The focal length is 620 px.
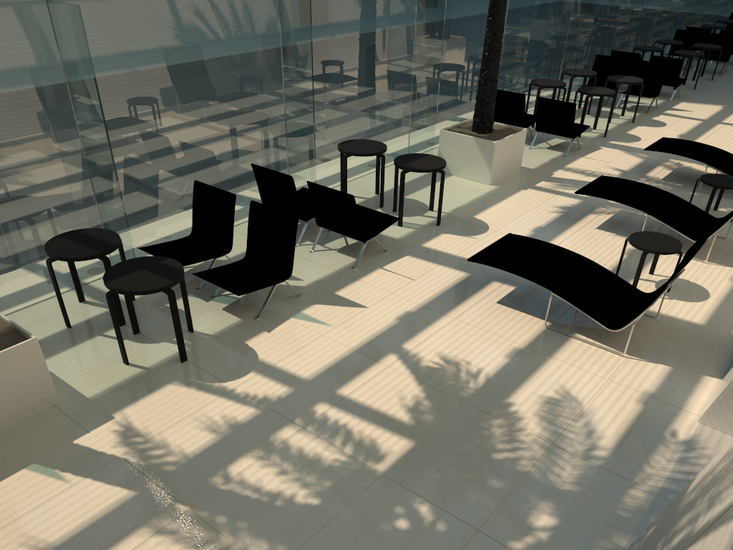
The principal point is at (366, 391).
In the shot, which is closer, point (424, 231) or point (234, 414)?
point (234, 414)

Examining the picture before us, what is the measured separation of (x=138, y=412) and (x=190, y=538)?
1.48 m

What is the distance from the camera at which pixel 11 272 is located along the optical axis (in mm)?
6202

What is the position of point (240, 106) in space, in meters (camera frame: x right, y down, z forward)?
(-1.52, -3.45, 7.56)

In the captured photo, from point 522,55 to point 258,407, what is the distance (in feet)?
31.5

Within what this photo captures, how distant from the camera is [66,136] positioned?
6101mm

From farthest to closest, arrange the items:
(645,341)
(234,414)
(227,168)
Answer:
(227,168) → (645,341) → (234,414)

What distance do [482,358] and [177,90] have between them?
4.44 meters

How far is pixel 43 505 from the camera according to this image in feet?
14.2

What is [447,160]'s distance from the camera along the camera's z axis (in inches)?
392

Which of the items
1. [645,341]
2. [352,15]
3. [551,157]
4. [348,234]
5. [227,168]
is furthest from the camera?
[551,157]

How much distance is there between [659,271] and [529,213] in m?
2.10

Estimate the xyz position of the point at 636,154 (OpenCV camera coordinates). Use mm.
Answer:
(4808, -4212, 11104)

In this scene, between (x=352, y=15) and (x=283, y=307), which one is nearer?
(x=283, y=307)

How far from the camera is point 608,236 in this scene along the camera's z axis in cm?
819

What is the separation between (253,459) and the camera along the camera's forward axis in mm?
4740

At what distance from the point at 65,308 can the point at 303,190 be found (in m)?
3.64

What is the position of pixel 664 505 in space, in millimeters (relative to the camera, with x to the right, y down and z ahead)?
(2123, 812, 4444)

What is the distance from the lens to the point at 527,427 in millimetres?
5091

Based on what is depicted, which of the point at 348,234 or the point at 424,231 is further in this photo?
the point at 424,231

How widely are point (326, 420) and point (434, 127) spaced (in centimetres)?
682

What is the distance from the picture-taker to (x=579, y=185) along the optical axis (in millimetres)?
9761

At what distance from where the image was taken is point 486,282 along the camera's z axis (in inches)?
280
